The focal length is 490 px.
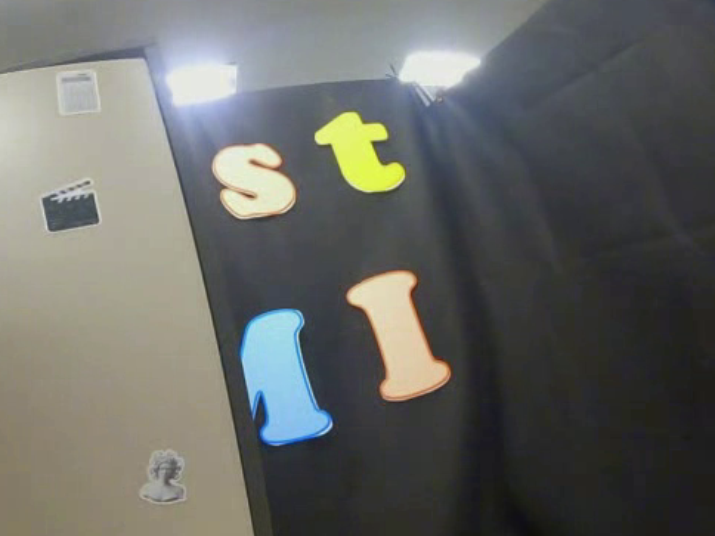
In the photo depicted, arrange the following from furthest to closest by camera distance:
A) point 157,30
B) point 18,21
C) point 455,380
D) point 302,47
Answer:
point 302,47 → point 157,30 → point 18,21 → point 455,380

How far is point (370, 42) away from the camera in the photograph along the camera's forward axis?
2.239m

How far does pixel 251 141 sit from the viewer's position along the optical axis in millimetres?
1077

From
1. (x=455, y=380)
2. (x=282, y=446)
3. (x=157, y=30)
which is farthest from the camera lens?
(x=157, y=30)

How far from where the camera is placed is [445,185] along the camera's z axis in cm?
113.8

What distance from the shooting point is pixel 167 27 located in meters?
1.793

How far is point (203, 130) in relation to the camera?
3.469ft

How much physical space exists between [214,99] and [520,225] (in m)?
0.788

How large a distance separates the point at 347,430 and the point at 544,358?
0.440 m

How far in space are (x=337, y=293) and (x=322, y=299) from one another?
0.035 metres

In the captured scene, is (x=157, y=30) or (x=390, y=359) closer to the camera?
(x=390, y=359)

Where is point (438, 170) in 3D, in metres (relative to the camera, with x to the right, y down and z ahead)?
(0.216, -0.272, 1.158)

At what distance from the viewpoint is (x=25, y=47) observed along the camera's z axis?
1473mm

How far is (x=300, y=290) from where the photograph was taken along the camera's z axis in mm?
937

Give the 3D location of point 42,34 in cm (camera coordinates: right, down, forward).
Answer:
(-112.5, -121.3, 146.1)

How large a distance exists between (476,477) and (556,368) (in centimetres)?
29.9

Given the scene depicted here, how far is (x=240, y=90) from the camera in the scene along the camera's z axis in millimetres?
1148

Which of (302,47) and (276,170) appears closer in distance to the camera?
(276,170)

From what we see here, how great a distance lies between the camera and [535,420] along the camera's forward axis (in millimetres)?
901

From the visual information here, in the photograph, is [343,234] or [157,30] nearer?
[343,234]

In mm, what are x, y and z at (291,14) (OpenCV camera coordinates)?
(-147, -1367, 1963)

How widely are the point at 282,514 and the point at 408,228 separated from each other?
71.9 centimetres

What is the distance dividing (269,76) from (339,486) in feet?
7.396
